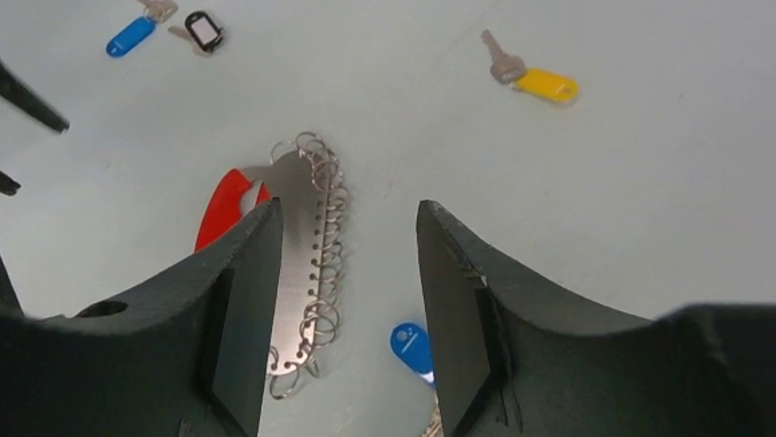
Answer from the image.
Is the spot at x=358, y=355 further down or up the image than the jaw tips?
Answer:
down
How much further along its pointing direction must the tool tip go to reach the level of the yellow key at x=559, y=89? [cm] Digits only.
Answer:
18.9
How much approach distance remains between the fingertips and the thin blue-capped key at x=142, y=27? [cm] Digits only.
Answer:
29.0
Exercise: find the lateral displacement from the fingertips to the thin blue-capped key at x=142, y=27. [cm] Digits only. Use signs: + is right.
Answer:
-18.2
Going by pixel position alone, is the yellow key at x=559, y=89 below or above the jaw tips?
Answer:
above
